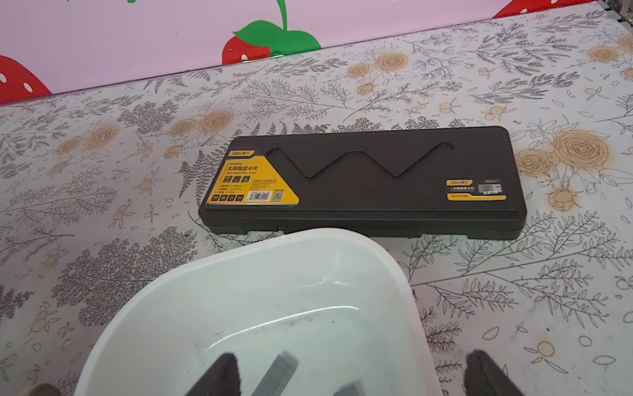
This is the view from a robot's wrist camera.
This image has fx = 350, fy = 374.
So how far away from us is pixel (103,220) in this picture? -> 35.1 centimetres
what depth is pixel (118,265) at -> 31.2 centimetres
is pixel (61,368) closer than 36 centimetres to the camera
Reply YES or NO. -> YES
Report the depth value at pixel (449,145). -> 26.7 centimetres
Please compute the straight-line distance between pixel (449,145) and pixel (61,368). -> 31.9 centimetres
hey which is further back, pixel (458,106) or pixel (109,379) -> Pixel (458,106)
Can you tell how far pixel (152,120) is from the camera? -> 44.1 centimetres
